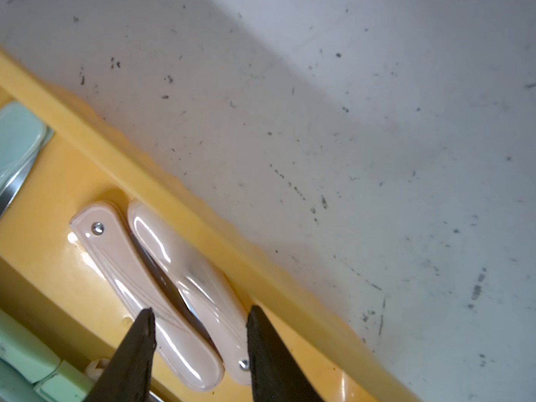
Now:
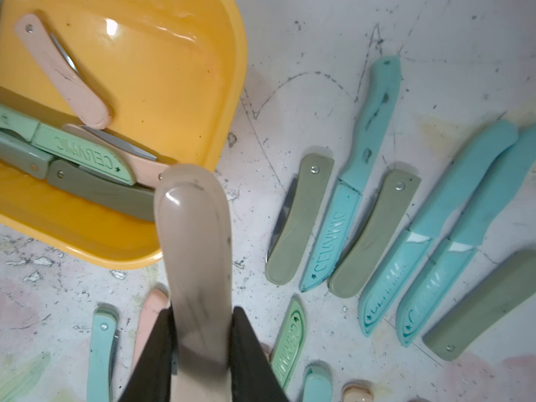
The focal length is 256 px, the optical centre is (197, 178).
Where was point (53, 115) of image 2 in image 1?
[78, 332]
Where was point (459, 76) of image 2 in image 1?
out of view
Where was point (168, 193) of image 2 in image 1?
moved
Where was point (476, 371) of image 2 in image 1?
out of view
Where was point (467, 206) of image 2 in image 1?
out of view
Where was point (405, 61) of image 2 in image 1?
out of view
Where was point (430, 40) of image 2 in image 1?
out of view
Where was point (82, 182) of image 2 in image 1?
out of view
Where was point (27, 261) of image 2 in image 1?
out of view
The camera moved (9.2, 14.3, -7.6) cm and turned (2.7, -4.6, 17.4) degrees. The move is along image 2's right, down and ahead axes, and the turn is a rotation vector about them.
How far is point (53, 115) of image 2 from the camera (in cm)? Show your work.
Match in image 1: (78, 332)
Lens distortion: small, but non-square pixels can throw off triangulation
Depth: about 20.9 cm
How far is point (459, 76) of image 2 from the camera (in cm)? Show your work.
Match in image 1: out of view, so can't triangulate
Depth: about 17.6 cm
